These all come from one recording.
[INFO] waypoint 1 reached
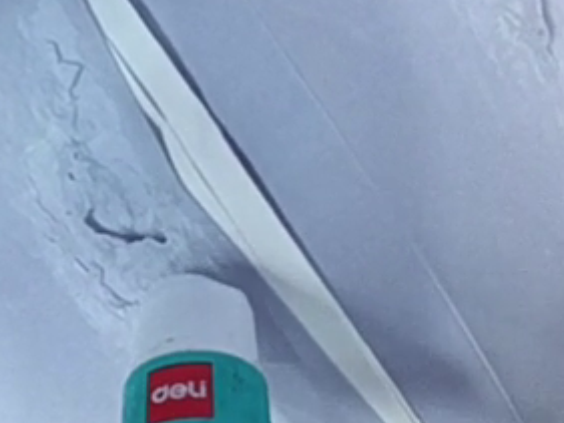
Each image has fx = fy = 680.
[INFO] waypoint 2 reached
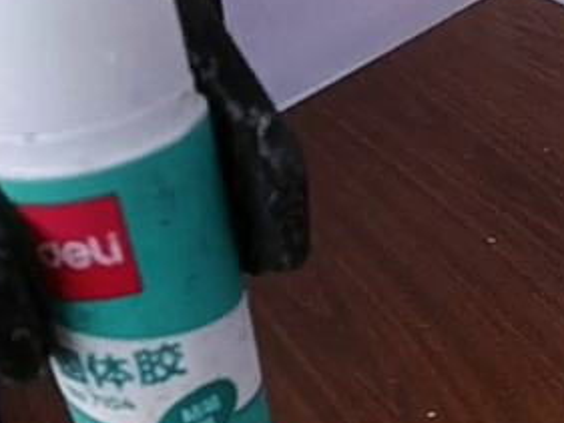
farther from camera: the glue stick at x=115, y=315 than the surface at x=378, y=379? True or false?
false
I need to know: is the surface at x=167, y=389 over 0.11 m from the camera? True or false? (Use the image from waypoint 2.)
false
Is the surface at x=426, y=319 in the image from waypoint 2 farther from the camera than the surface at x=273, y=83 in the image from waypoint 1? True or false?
true
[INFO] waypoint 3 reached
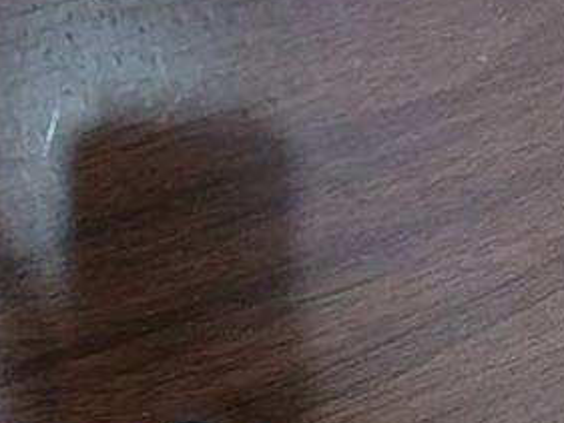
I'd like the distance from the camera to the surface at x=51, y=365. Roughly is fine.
0.10 m
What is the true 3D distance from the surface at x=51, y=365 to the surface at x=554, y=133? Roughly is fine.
0.10 m
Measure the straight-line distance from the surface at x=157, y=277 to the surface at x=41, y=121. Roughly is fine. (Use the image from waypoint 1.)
0.04 m
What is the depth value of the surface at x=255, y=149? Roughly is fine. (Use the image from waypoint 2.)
0.07 m
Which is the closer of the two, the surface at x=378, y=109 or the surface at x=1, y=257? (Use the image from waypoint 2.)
the surface at x=1, y=257
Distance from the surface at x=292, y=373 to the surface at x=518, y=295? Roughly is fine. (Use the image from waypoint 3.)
0.04 m
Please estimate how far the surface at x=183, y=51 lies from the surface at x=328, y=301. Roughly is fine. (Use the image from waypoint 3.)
0.05 m
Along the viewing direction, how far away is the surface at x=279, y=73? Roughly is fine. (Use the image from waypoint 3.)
0.11 m
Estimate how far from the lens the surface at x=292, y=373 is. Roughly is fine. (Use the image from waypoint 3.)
0.11 m
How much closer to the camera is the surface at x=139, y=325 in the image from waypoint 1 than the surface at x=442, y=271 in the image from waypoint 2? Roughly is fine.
0.41 m
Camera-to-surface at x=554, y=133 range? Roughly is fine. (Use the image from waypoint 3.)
0.12 m
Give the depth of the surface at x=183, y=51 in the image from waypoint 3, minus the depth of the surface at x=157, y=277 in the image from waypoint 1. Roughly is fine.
-0.02 m
